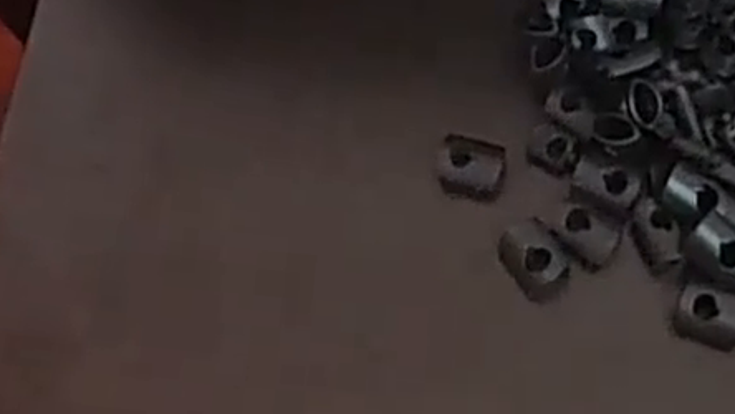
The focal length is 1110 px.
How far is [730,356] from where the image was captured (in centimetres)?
30.9

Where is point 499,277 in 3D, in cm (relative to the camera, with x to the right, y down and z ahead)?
(3.9, 2.1, 32.4)

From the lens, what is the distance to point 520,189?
1.089ft

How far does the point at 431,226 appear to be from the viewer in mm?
334

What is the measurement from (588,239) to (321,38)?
11.5 centimetres

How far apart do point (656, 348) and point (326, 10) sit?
0.157 metres

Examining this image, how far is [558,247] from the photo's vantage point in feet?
1.045

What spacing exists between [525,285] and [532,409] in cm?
3.6

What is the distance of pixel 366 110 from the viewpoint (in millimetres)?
358

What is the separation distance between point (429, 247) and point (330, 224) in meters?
0.031

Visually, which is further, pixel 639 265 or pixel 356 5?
pixel 356 5

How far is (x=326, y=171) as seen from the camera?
0.347 metres

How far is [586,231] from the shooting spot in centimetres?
31.9

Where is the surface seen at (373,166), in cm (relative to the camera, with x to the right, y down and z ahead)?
(0.2, -1.3, 34.7)

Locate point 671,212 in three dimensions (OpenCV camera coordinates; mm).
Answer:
(87, 2, 312)

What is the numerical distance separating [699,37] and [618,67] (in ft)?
0.102

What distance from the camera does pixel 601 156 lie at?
32.5 cm

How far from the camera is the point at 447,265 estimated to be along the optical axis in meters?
0.328

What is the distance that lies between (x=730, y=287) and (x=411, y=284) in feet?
0.302
